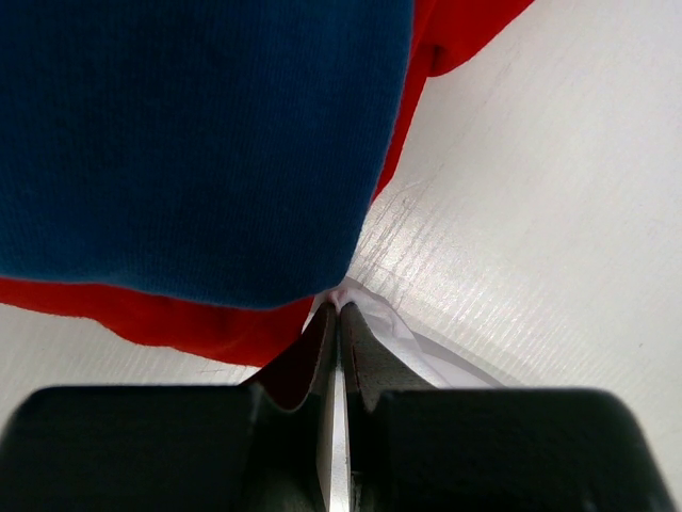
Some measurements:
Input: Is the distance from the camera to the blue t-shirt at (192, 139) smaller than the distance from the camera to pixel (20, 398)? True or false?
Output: True
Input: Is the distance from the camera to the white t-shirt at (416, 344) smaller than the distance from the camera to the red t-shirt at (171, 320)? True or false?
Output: False
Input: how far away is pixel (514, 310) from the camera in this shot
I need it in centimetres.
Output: Roughly 17 centimetres
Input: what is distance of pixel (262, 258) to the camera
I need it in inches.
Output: Roughly 3 inches
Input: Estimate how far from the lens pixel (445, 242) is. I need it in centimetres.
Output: Roughly 15 centimetres
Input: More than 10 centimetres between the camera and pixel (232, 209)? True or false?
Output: False
